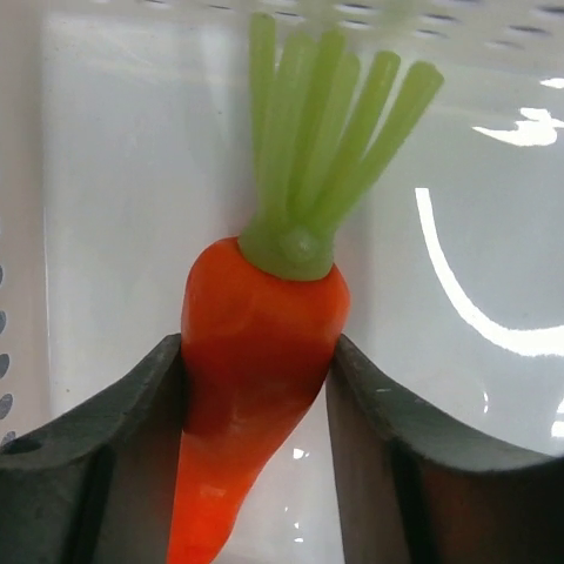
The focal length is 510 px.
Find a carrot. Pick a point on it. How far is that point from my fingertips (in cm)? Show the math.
Where the fingertips would meet: at (257, 347), depth ≈ 14.9 cm
Carrot: at (268, 293), depth ≈ 11.9 cm
Forward = object depth - fingertip depth = 11.9 - 14.9 = -3.0 cm
Right of the fingertips ≈ 0.3 cm
Down from the fingertips ≈ -1.6 cm
Distance = √(forward² + right² + down²) = √((-3.0)² + 0.3² + (-1.6)²) = 3.4 cm
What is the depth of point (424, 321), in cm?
14.5
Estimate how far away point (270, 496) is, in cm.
17.7
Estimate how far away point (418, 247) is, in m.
0.138
